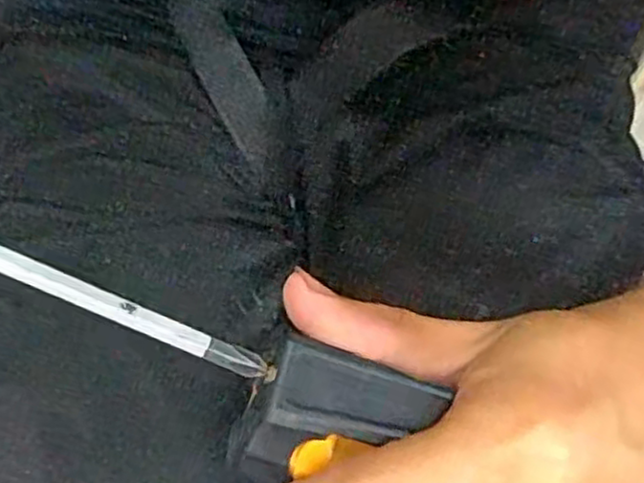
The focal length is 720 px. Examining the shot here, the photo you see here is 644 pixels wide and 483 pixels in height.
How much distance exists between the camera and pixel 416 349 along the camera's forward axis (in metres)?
0.20

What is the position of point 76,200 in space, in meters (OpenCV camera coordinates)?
(-0.115, -0.017, 0.338)

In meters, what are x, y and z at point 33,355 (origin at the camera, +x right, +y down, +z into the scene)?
(-0.100, 0.040, 0.242)

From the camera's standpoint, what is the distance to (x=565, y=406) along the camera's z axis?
0.17 meters

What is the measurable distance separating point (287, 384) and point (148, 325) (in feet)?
0.13

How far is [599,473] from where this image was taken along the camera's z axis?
17.3cm

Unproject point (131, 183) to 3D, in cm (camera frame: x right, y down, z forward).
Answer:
(-8.9, -2.5, 33.9)

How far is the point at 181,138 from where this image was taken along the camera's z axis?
1.125 ft

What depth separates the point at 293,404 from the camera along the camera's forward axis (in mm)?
184

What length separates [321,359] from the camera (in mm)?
193

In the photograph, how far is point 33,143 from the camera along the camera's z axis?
1.123ft

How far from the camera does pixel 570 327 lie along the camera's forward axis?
19.5cm

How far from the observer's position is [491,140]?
356mm

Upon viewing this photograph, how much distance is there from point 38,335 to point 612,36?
0.988 ft
